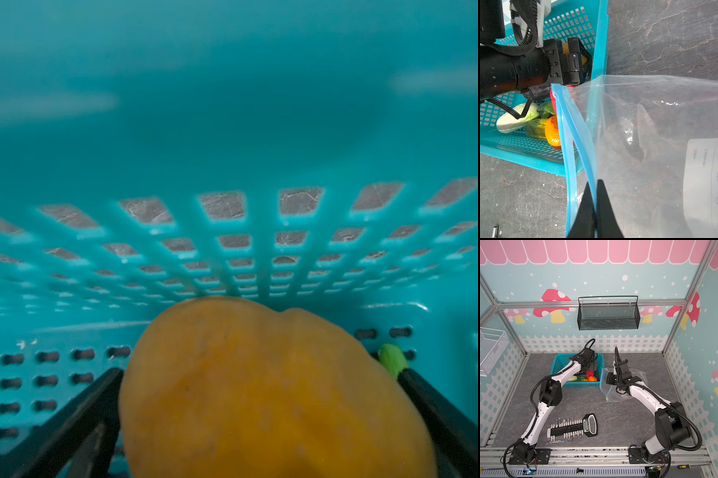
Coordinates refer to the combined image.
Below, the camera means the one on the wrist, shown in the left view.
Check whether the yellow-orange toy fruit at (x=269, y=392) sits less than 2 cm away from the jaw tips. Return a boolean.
false
